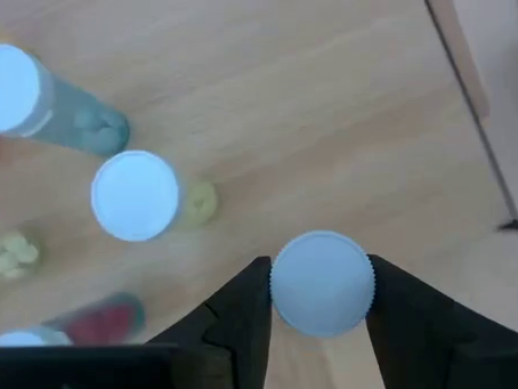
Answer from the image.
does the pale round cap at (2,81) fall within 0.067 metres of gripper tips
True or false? False.
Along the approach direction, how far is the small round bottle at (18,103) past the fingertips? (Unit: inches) Still 0.3 inches.
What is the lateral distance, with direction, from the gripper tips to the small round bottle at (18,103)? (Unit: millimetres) For the small round bottle at (18,103): 83 millimetres to the left.
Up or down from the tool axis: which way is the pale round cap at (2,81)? To aim directly at the pale round cap at (2,81), the end effector must shift, in its own frame, up.
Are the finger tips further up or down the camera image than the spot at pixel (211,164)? The finger tips are further down in the camera image.
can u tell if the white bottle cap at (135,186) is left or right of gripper Left.
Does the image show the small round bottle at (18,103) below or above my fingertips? In the image, the small round bottle at (18,103) is above the fingertips.
